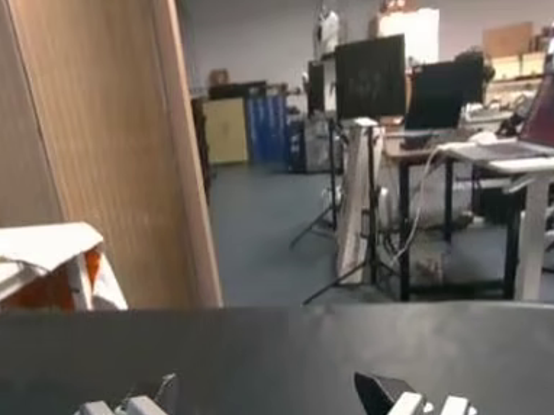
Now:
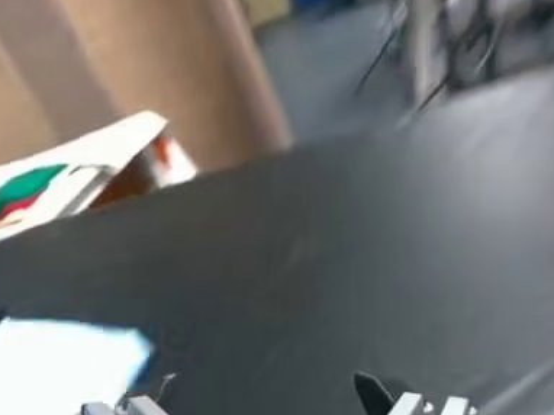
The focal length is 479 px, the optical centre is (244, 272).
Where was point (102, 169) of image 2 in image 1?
[26, 266]
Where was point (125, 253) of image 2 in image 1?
[21, 372]
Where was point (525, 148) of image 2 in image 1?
[412, 370]
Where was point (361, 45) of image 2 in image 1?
[301, 209]
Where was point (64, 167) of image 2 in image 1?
out of view
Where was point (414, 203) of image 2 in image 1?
[310, 398]
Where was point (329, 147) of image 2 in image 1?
[249, 316]
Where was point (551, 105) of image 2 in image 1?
[438, 334]
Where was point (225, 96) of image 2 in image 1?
[169, 223]
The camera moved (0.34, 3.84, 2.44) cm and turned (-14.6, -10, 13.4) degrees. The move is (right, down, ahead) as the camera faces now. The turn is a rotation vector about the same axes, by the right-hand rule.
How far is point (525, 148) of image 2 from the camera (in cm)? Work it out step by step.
Match in image 1: (412, 370)
Lens distortion: small
Corrected for the turn = (412, 370) rotated by (14.6, 10, -13.4) degrees = (516, 196)
Shift in y = 196 - 148 = 48 px
Pixels from centre = 196 - 272 = -76 px
Depth = (focal length * move down - pixels from centre * move ahead) / shift = (479 * 3.84 - (-76) * 2.44) / 48 = (1839.36 - (-185.44)) / 48 = 2024.8 / 48 = 42.2 cm
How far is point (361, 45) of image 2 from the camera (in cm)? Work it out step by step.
Match in image 1: (301, 209)
Lens distortion: small
Corrected for the turn = (301, 209) rotated by (14.6, 10, -13.4) degrees = (362, 50)
Shift in y = 50 - 45 = 5 px, too small to triangulate
Depth by eye ~ 401.5 cm
